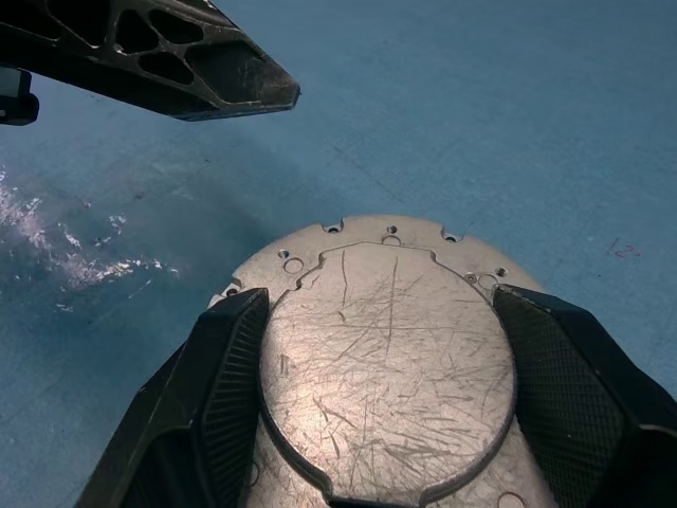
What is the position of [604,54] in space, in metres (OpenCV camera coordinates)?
(0.175, -0.130, 0.270)

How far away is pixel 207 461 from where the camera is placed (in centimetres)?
6.3

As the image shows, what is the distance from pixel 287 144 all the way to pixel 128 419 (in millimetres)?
178

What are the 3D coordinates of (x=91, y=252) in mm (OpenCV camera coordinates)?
(-102, -1, 176)

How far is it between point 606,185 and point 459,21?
17.2 cm

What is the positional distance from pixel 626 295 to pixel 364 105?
0.160 metres

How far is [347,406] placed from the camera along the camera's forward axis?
0.270ft

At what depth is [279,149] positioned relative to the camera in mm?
216

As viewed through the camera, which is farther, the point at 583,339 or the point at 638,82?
the point at 638,82

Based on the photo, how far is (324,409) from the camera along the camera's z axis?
0.082 m

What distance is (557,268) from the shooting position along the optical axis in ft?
0.550

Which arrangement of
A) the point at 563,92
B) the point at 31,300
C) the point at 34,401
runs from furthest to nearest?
the point at 563,92 → the point at 31,300 → the point at 34,401

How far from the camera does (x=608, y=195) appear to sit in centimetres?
19.3

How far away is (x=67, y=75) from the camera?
0.088m

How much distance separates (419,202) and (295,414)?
132 millimetres

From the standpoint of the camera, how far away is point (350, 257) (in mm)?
109

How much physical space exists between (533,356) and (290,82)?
0.080m

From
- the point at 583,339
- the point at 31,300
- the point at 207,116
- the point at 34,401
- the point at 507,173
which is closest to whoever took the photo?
the point at 583,339

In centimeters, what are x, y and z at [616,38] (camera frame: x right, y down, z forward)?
(19.1, -14.7, 28.3)

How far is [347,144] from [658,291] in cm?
15.0

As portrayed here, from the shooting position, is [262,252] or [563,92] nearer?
[262,252]

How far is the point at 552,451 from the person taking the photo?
7.3 cm

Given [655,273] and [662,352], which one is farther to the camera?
[655,273]
